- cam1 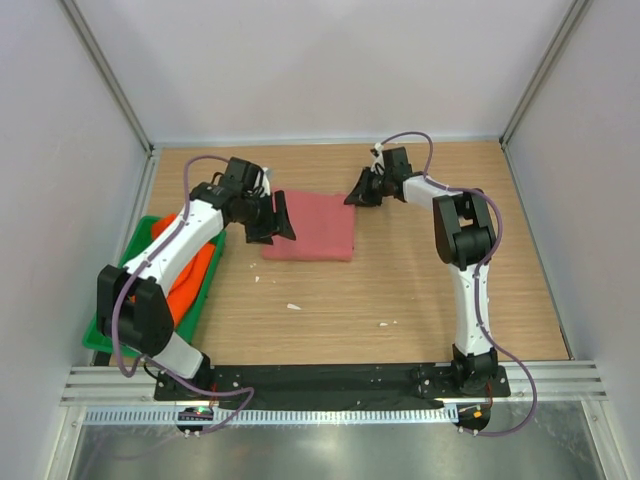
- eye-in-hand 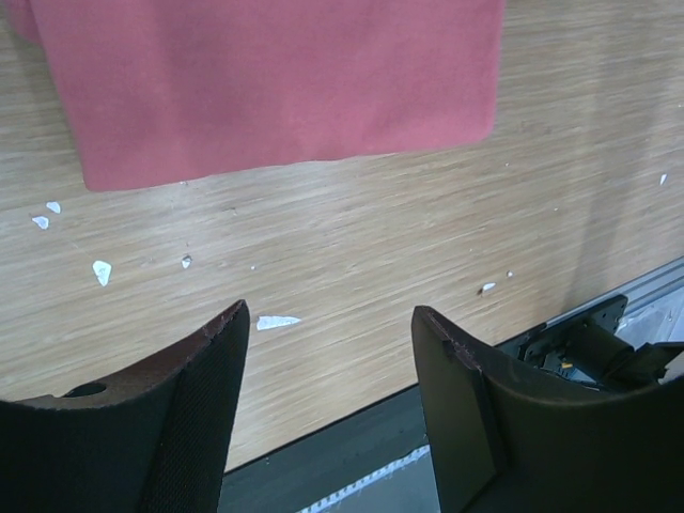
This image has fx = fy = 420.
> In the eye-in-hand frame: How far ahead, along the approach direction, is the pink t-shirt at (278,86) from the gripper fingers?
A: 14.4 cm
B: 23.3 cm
A
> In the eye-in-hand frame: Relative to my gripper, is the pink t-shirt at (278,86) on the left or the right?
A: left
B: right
A
